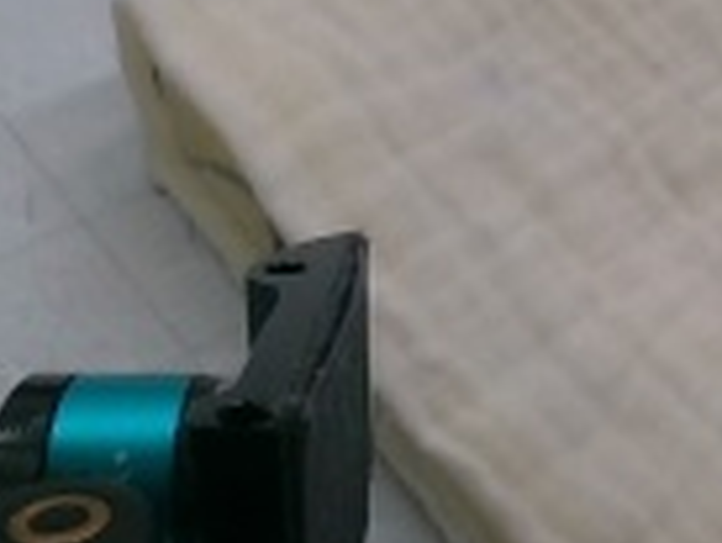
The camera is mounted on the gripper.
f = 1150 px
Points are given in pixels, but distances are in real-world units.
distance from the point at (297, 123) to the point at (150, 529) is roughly 4 inches
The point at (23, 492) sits 3 inches from the camera.
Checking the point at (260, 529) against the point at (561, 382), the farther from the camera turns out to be the point at (561, 382).
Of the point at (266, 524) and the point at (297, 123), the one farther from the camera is the point at (297, 123).
